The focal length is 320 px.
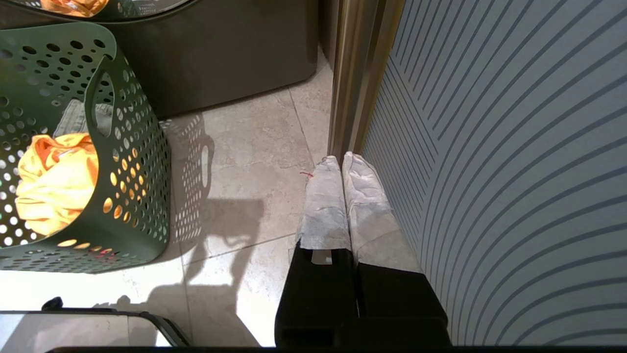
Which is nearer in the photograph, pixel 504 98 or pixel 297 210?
pixel 504 98

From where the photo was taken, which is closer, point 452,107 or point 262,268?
point 452,107

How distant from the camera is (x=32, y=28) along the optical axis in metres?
0.523

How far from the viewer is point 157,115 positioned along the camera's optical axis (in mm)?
774

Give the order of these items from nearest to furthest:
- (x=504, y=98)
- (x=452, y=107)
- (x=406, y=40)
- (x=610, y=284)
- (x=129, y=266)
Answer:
1. (x=610, y=284)
2. (x=504, y=98)
3. (x=452, y=107)
4. (x=406, y=40)
5. (x=129, y=266)

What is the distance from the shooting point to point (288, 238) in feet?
2.240

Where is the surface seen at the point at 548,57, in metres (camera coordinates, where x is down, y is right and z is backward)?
(-0.060, 0.119, -0.158)

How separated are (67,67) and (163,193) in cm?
29.1

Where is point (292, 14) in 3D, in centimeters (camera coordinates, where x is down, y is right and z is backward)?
(-33.5, -4.4, -65.3)

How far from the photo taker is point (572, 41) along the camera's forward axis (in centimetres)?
14.4

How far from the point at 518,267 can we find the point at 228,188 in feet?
2.024

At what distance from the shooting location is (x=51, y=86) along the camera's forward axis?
0.616 metres

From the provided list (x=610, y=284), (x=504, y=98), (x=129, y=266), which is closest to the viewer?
(x=610, y=284)

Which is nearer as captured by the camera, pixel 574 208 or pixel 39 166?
pixel 574 208

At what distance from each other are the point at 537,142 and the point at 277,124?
672 mm

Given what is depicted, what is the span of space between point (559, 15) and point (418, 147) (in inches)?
6.99

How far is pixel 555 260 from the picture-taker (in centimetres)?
18.5

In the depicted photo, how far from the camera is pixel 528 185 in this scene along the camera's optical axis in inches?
7.53

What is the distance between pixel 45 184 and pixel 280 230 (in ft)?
1.407

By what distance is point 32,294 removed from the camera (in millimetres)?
632

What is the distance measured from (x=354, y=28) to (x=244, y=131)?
616 millimetres

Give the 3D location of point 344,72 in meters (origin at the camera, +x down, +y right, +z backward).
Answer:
(-0.082, 0.025, -0.249)

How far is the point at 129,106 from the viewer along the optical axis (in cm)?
54.4
